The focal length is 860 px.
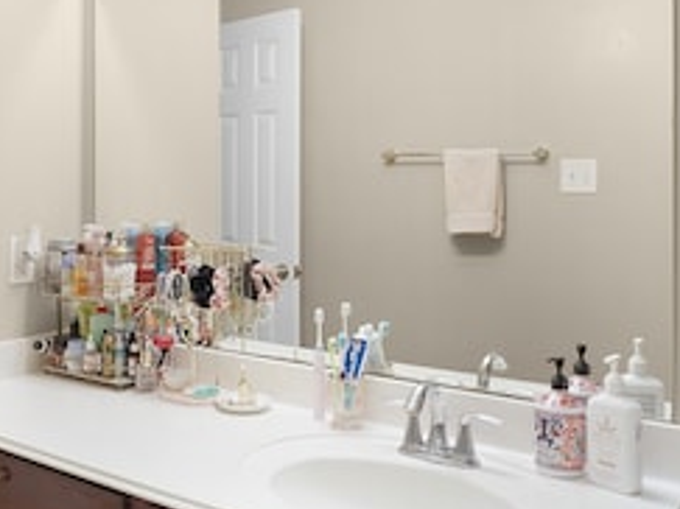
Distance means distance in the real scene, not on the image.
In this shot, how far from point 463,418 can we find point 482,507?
0.63 ft

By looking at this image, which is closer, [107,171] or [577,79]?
[577,79]

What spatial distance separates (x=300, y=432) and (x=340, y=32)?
86 cm

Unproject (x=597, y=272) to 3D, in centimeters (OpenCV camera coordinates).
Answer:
(45, 3, 163)

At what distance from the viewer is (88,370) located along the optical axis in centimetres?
210

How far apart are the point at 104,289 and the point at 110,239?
0.46 ft

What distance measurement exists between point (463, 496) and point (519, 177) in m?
0.60

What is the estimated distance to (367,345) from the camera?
1818mm

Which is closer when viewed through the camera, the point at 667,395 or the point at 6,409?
the point at 667,395

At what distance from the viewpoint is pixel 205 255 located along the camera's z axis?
6.88 ft

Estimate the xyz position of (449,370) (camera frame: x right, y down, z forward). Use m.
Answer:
(0.21, 0.23, 1.80)

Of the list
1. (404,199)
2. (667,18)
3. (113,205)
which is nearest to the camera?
(667,18)

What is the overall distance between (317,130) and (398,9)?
0.32m

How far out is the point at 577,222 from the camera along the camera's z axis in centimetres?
164

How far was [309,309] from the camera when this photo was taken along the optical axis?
6.45ft

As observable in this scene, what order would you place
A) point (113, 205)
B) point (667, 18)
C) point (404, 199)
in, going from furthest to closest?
point (113, 205)
point (404, 199)
point (667, 18)

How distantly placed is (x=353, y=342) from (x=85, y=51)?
1128mm

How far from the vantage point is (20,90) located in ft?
6.91

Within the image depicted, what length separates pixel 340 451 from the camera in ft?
5.53

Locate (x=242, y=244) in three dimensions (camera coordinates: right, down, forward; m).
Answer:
(-0.24, -0.03, 2.05)

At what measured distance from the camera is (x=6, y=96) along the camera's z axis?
207 cm

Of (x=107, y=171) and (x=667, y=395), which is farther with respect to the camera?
(x=107, y=171)

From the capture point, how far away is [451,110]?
1756 millimetres
